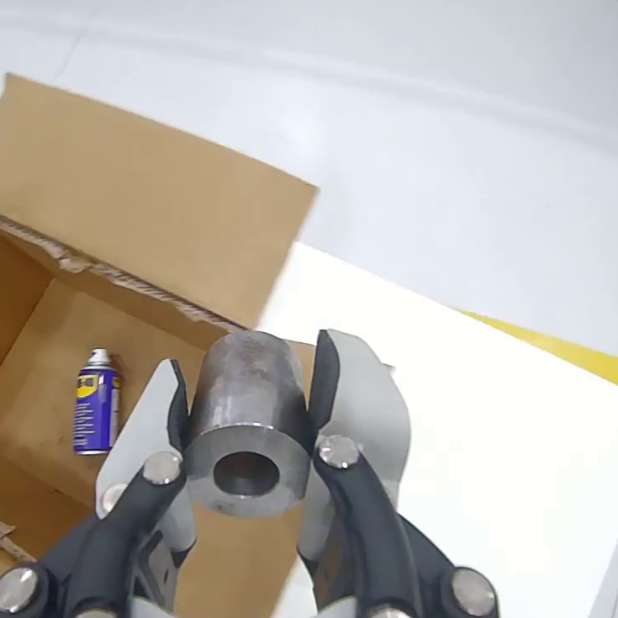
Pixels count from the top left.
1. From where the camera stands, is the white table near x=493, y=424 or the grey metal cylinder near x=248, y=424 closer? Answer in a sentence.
In the comparison between the white table near x=493, y=424 and the grey metal cylinder near x=248, y=424, the closer to the camera is the grey metal cylinder.
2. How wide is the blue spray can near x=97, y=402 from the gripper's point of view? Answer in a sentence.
From the image, the width of the blue spray can near x=97, y=402 is estimated at 4.4 centimeters.
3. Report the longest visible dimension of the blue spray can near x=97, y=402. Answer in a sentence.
The object referred to as the blue spray can near x=97, y=402 is roughly 11.2 centimeters long.
